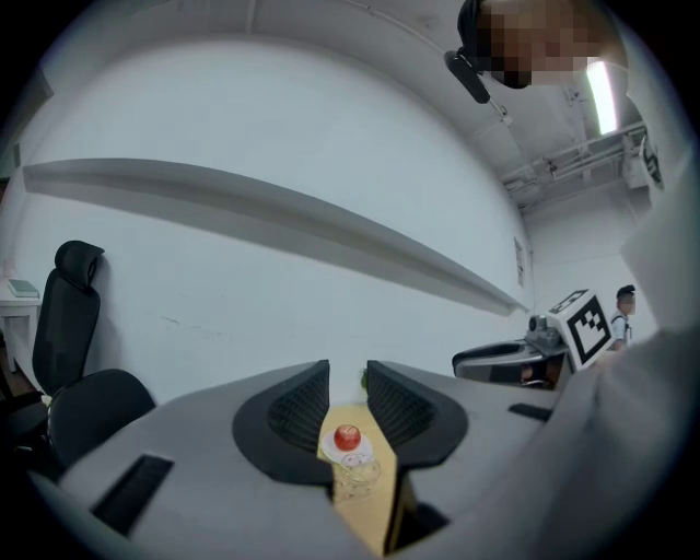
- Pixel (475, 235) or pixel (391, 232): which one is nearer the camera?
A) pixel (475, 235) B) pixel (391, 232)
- B
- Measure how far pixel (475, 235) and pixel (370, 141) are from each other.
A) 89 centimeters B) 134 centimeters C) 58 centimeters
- A
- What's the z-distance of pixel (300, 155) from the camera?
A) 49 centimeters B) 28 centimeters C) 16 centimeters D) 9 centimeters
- A
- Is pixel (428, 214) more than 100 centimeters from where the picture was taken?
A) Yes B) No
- B
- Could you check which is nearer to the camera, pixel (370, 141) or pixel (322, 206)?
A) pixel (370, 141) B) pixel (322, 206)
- B
